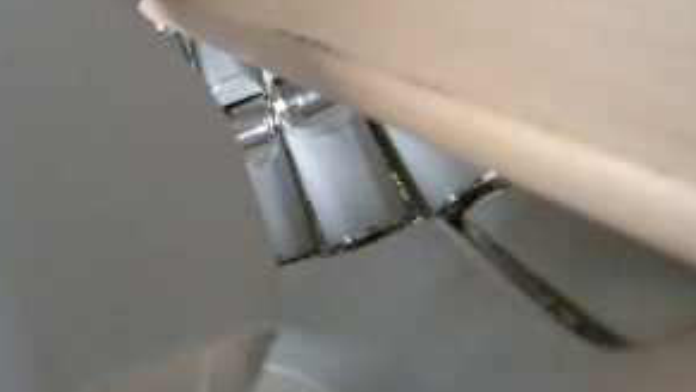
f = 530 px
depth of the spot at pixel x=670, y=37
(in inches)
around 2.6 in
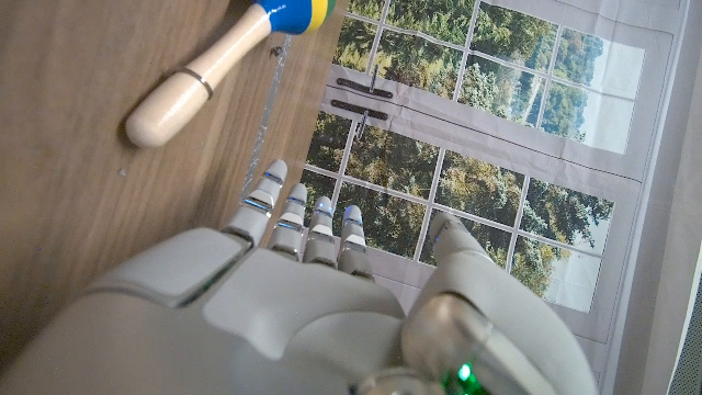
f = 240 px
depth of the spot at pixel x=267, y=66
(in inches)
around 8.9 in
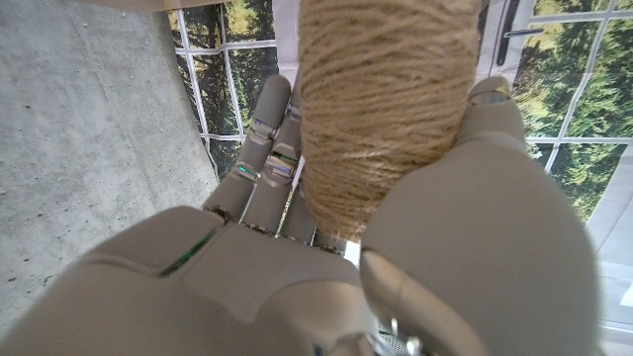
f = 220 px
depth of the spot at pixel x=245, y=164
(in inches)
around 4.2 in
